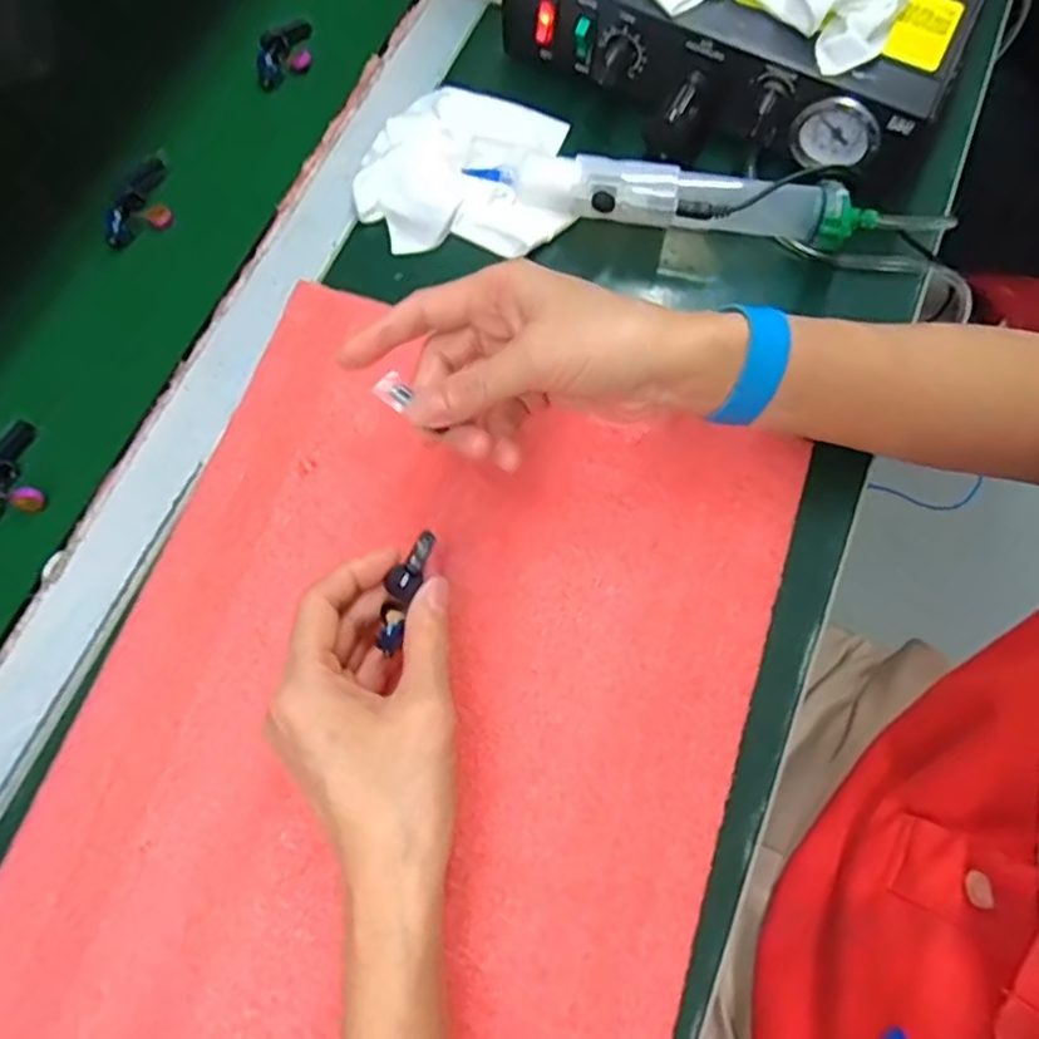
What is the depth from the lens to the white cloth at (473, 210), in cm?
40.7
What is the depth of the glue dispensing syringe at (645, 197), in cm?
39.3
